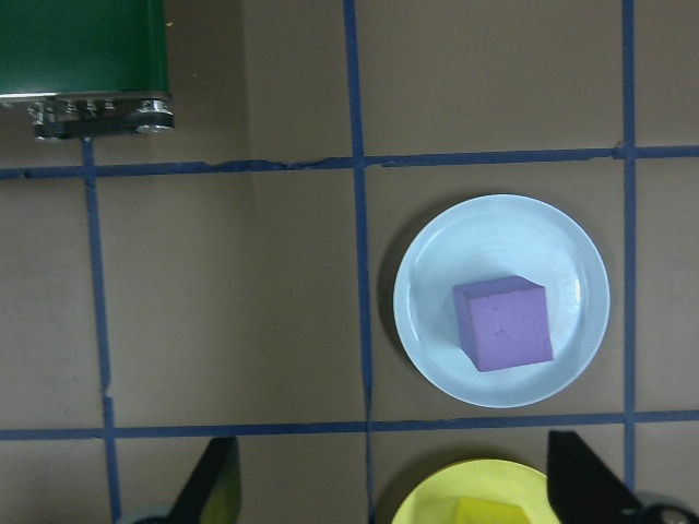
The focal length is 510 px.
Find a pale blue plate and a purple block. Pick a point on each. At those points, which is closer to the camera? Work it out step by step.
Pale blue plate: at (437, 273), depth ≈ 45.2 cm
Purple block: at (501, 322), depth ≈ 40.3 cm
Compare the depths: 40.3 < 45.2
Closer: purple block
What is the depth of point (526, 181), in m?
0.449
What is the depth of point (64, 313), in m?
0.466
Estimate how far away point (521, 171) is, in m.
0.448
